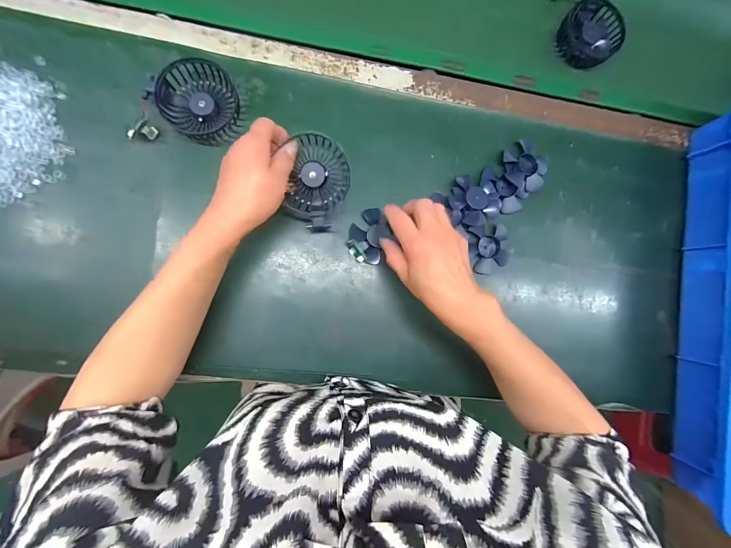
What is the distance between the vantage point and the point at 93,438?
249 millimetres

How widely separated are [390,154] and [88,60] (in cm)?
37.4

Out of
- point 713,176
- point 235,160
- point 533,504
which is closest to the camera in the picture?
point 533,504

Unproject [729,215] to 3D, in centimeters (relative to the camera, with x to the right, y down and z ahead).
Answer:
(47.4, -7.6, 40.5)

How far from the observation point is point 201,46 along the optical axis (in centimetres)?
38.4

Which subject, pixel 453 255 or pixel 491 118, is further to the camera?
pixel 491 118

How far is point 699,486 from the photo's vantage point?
40.6 cm

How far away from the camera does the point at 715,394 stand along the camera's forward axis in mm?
398

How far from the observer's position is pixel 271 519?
203mm

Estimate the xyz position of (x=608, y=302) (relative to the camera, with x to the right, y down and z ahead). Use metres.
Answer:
(0.356, 0.041, 0.456)

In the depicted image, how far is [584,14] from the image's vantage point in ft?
1.482

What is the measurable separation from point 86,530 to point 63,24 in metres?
0.516

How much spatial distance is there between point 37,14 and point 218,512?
1.852ft

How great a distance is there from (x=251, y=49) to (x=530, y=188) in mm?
416

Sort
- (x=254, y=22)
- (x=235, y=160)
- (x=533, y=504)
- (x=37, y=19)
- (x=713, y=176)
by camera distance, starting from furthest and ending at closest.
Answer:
(x=254, y=22) > (x=713, y=176) > (x=37, y=19) > (x=235, y=160) > (x=533, y=504)

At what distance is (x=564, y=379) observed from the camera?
34.5cm

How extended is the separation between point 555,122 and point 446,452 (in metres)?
0.455

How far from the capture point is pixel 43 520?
0.645 feet

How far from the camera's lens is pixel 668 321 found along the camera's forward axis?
469 mm

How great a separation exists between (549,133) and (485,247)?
0.619 feet

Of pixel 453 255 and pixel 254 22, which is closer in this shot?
pixel 453 255

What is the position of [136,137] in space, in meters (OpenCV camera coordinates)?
(-0.269, -0.160, 0.366)
